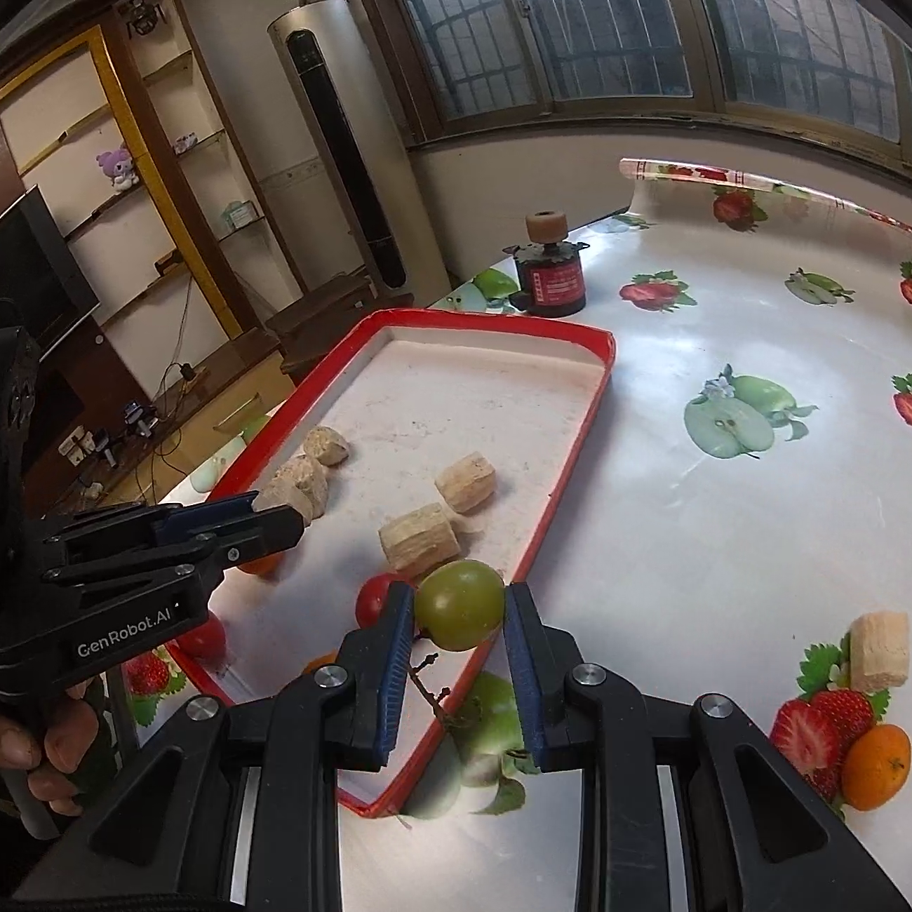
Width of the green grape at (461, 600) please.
2.6 centimetres

